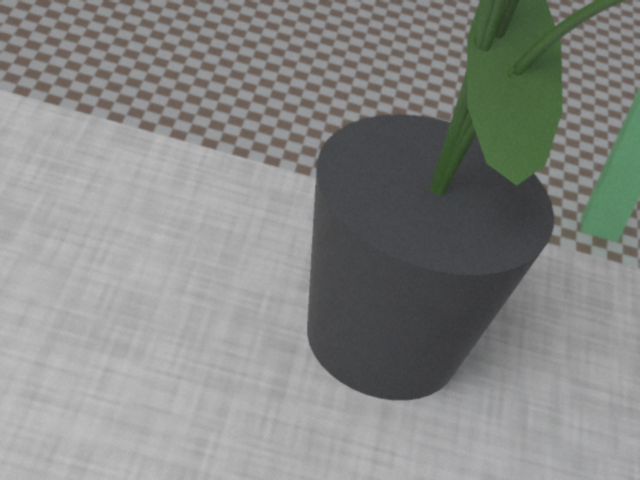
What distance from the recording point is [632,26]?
2558 mm

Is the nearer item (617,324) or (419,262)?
(419,262)

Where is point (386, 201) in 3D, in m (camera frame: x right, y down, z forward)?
(0.022, -0.013, 0.447)

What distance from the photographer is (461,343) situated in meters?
0.47

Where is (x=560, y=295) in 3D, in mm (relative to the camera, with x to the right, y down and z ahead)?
(97, 22, 548)

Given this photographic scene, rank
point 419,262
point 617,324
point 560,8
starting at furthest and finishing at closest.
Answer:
1. point 560,8
2. point 617,324
3. point 419,262

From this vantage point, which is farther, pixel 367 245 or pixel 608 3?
pixel 367 245

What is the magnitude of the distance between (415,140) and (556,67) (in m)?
0.07

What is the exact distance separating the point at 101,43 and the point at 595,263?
1675mm

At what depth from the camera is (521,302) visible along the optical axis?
53.9cm

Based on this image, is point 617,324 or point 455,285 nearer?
point 455,285

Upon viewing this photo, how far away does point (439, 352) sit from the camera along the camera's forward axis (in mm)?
464

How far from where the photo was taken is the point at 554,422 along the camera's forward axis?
0.49m

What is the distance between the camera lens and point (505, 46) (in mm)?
416

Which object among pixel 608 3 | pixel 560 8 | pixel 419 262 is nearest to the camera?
pixel 608 3

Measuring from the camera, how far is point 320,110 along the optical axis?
2138mm

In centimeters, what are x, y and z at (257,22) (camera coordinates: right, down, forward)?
(-10.5, -36.7, 228.9)

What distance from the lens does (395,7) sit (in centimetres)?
242.3

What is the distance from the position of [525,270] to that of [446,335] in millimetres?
35

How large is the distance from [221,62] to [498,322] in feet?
5.56

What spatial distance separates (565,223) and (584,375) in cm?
156.5

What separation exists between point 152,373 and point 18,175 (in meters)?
0.11

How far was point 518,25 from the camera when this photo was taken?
1.369ft
